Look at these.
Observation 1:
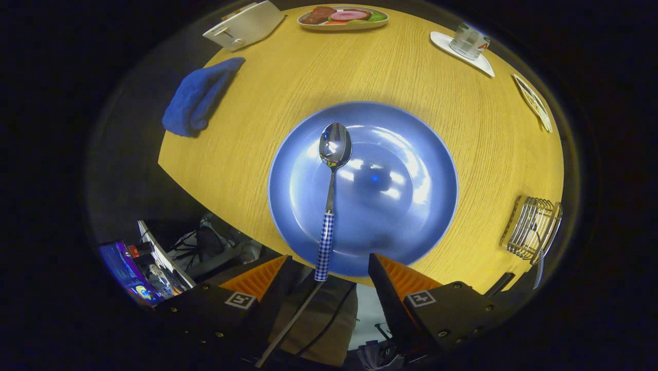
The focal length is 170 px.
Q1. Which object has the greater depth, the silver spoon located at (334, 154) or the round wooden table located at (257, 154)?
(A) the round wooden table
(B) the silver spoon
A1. (A) the round wooden table

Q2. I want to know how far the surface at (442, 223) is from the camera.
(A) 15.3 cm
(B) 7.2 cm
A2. (A) 15.3 cm

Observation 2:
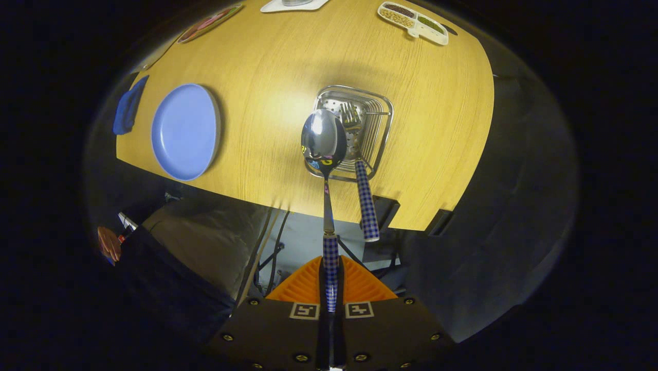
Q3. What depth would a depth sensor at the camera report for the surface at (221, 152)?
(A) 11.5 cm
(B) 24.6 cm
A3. (B) 24.6 cm

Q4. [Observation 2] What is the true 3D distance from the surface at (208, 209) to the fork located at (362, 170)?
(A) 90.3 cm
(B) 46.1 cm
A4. (B) 46.1 cm

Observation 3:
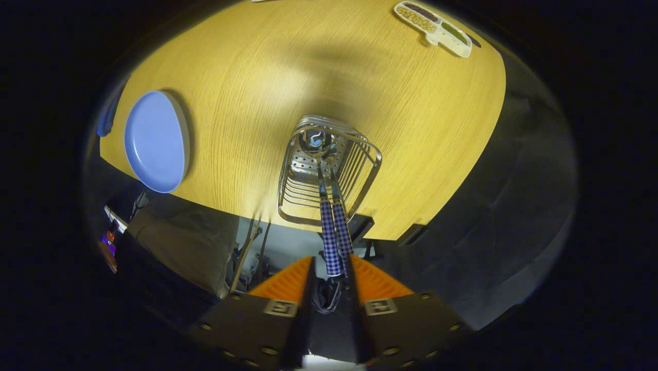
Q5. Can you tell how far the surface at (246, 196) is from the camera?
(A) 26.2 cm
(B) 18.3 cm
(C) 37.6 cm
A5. (A) 26.2 cm

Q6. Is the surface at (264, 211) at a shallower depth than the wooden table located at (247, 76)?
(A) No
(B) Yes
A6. (A) No

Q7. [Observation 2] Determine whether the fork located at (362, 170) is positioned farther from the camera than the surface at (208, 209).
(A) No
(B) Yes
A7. (A) No

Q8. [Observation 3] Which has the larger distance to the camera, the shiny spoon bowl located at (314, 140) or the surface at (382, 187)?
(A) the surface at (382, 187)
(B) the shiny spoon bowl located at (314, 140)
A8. (A) the surface at (382, 187)

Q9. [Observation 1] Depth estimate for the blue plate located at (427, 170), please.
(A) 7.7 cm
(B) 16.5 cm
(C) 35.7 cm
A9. (B) 16.5 cm

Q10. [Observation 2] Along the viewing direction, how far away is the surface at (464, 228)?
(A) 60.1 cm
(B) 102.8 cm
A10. (A) 60.1 cm

